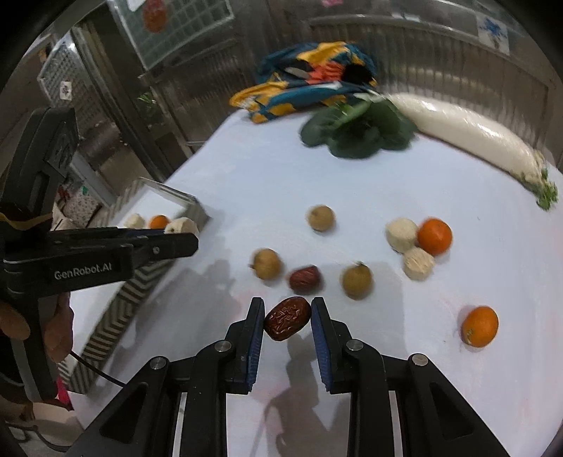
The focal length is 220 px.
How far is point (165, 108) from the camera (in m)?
0.840
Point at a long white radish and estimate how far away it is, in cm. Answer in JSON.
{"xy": [427, 111], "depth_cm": 21.9}
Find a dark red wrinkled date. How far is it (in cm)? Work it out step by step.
Position in the image: (290, 315)
Edges: (268, 334), (307, 301)
Span in the image = √((307 − 268)² + (334 − 301)²) = 51 px
True span ≈ 2.9 cm
Distance from the camera = focal length × true span / span in the image = 220 × 2.9 / 51 = 12.5 cm
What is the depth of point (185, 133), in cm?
95.4
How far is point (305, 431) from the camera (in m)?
0.116
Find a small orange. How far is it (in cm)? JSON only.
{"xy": [435, 233], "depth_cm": 14.4}
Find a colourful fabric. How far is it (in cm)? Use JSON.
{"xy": [298, 76], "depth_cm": 40.2}
